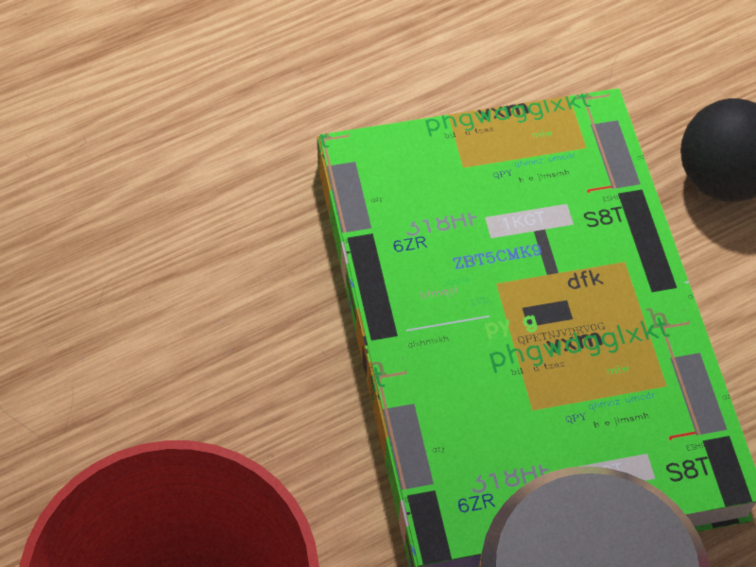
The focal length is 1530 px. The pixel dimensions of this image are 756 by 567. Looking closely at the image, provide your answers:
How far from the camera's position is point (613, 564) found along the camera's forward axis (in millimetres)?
433

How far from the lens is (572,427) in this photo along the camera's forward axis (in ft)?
1.854

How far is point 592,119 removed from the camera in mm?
637

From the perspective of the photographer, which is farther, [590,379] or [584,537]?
[590,379]

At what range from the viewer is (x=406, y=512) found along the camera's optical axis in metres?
0.546

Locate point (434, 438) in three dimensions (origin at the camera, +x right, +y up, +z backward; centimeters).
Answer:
(2.1, -5.7, -56.2)

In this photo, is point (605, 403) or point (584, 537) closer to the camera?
point (584, 537)

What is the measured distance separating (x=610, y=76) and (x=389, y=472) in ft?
0.716

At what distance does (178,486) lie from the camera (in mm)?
499

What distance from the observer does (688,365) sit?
1.900 ft

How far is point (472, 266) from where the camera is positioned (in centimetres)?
59.9

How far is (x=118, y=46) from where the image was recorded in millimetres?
679

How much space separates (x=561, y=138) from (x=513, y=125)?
21 mm

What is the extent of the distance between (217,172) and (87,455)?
13.8cm

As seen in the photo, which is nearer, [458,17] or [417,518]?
[417,518]

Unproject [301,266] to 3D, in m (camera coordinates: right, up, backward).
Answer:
(-0.031, 0.007, -0.623)

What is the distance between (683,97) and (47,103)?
0.912ft
